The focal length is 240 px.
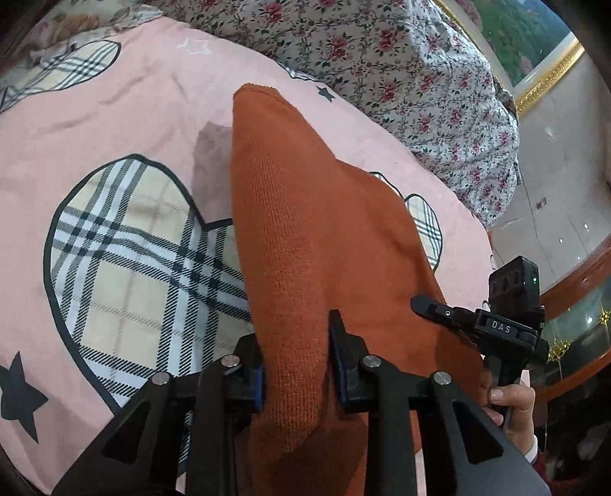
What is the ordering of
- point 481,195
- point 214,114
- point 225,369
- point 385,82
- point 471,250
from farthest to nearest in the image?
point 481,195
point 471,250
point 385,82
point 214,114
point 225,369

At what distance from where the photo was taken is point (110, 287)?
0.311ft

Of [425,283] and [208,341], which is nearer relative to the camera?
[208,341]

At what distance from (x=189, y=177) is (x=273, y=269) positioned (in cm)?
11.9

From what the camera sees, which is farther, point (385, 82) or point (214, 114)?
point (385, 82)

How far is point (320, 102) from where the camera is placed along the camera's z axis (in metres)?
0.33

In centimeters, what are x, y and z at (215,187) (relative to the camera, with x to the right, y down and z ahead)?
(-6.6, -5.4, 17.1)

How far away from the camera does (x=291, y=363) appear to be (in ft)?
0.26

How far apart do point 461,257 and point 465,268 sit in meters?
0.03

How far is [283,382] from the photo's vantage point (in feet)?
0.25

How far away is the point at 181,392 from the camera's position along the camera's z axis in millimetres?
64

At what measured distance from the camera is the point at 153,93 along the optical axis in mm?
168

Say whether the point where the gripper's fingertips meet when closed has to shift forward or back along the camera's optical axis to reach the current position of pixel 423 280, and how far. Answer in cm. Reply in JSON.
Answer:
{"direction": "forward", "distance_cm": 9.2}

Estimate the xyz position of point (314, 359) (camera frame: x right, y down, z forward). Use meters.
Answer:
(0.005, 0.039, 0.084)

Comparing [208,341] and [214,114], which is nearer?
[208,341]

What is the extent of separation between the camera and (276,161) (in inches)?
4.88

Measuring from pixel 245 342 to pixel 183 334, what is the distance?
47 mm

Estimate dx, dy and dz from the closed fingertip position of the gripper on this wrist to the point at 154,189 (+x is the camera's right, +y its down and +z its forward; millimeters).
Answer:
(-102, -82, 6)

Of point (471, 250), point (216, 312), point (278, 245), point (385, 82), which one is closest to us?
point (278, 245)

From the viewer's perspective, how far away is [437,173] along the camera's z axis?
22.24 inches

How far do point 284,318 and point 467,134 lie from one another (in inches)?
28.16

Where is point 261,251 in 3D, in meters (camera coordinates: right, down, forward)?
(-0.016, -0.002, 0.096)

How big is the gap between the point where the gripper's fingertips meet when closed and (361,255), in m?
0.07

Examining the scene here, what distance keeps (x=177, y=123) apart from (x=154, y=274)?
15.0 centimetres

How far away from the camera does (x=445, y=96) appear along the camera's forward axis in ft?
1.29

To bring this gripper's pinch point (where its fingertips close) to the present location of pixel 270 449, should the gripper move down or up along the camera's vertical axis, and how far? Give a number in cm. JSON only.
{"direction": "down", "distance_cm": 3.8}

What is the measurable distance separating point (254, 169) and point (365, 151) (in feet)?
1.02
